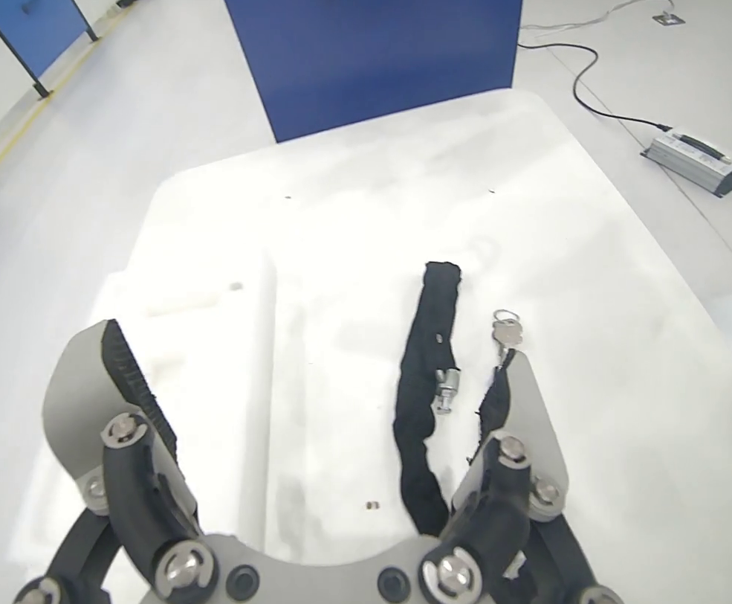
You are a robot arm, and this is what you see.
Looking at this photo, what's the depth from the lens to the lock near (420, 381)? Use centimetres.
approximately 28.1 cm

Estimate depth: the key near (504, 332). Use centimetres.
approximately 31.8 cm

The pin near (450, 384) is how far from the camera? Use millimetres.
approximately 284 mm

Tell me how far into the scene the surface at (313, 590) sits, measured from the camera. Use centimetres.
approximately 5.3 cm

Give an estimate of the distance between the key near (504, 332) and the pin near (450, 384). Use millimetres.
approximately 73 mm

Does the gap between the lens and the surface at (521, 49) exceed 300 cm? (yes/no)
no

